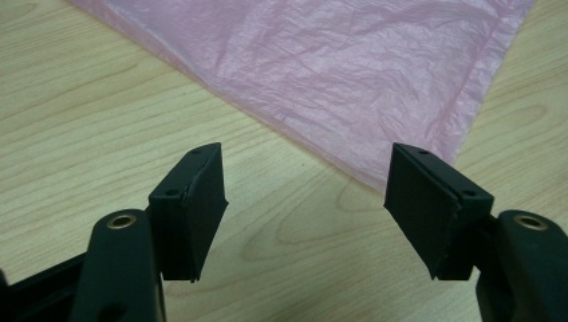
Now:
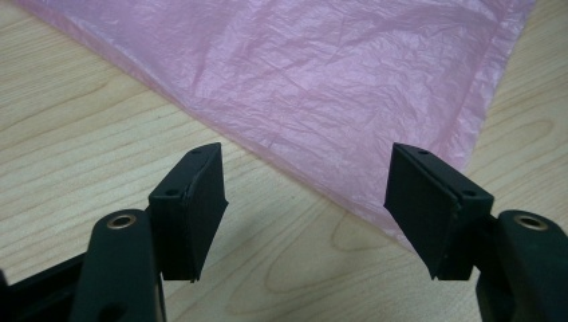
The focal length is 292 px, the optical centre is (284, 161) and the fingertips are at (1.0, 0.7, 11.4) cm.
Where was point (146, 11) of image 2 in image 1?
[173, 2]
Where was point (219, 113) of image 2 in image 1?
[238, 91]
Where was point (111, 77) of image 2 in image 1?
[142, 58]
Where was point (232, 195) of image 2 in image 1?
[248, 161]
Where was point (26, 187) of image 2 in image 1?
[66, 149]
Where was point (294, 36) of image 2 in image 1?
[307, 26]
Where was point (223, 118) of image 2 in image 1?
[241, 95]
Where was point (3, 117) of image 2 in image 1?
[46, 90]
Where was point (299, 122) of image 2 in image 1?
[310, 100]
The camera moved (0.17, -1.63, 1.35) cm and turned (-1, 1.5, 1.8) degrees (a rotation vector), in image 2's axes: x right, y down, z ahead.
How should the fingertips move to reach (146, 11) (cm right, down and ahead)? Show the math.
In image 1: (173, 2)
Lens distortion: small
Without the rotation = (173, 2) rotated by (1, -1.5, -1.8) degrees = (158, -3)
Parallax in y = -3 - 11 = -14 px
Pixels from centre = -3 - 161 = -164 px
Depth = (focal length * move down - pixels from centre * move ahead) / parallax = (292 * (-1.63) - (-164) * 1.35) / (-14) = (-475.96 - (-221.4)) / (-14) = -254.56 / (-14) = 18.2 cm
Right of the camera = (x - centre x) * depth / focal length = (146 - 284) * 18.2 / 292 = -8.6 cm
Down from the camera = (y - centre y) * depth / focal length = (11 - 161) * 18.2 / 292 = -9.3 cm
Offset = (right, down, depth) - fingertips = (-8.6, -9.3, 18.2) - (1.0, 0.7, 11.4) = (-9.6, -10.0, 6.8) cm
Would the fingertips close on that exact spot? no
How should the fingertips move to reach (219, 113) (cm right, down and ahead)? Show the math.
In image 1: (238, 91)
Lens distortion: small
Without the rotation = (238, 91) rotated by (1, -1.5, -1.8) degrees = (228, 87)
Parallax in y = 87 - 113 = -26 px
Pixels from centre = 87 - 161 = -74 px
Depth = (focal length * move down - pixels from centre * move ahead) / parallax = (292 * (-1.63) - (-74) * 1.35) / (-26) = (-475.96 - (-99.9)) / (-26) = -376.06 / (-26) = 14.5 cm
Right of the camera = (x - centre x) * depth / focal length = (219 - 284) * 14.5 / 292 = -3.2 cm
Down from the camera = (y - centre y) * depth / focal length = (113 - 161) * 14.5 / 292 = -2.4 cm
Offset = (right, down, depth) - fingertips = (-3.2, -2.4, 14.5) - (1.0, 0.7, 11.4) = (-4.2, -3.1, 3.1) cm
Would the fingertips close on that exact spot? no
